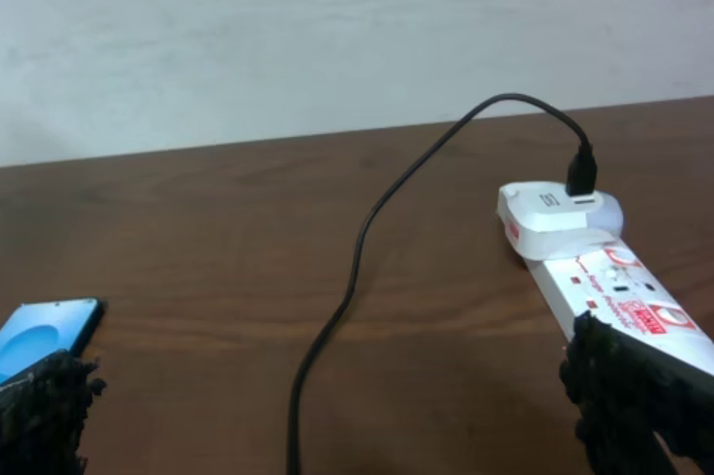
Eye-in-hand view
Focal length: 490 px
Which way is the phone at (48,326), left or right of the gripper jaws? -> Left
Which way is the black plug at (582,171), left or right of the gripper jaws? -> Right
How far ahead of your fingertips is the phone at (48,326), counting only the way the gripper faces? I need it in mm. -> ~214 millimetres
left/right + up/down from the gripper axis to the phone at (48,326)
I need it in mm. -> 193 millimetres left, 160 millimetres down
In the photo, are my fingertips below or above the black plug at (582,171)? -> Below
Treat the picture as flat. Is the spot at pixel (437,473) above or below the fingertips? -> Below
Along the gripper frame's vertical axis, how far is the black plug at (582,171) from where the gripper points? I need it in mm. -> 42 millimetres down
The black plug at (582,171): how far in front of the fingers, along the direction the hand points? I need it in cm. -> ~23.0 centimetres
